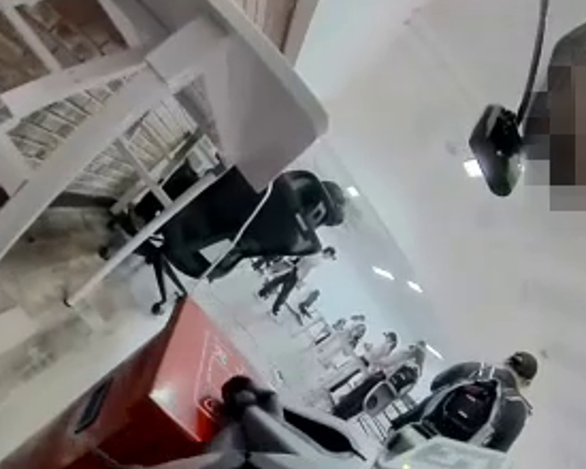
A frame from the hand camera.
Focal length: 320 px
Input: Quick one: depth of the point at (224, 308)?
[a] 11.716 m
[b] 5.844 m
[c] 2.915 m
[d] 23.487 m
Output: [c] 2.915 m
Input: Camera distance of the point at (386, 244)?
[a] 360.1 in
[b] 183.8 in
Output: [b] 183.8 in
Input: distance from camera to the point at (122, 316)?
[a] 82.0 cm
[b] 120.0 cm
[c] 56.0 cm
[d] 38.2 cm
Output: [b] 120.0 cm
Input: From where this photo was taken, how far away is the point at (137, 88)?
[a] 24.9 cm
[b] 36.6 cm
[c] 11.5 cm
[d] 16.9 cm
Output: [a] 24.9 cm
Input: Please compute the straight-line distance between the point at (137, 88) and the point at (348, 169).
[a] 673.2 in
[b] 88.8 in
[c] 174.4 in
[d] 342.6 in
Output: [c] 174.4 in
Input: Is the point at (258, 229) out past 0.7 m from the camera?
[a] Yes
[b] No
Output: [a] Yes
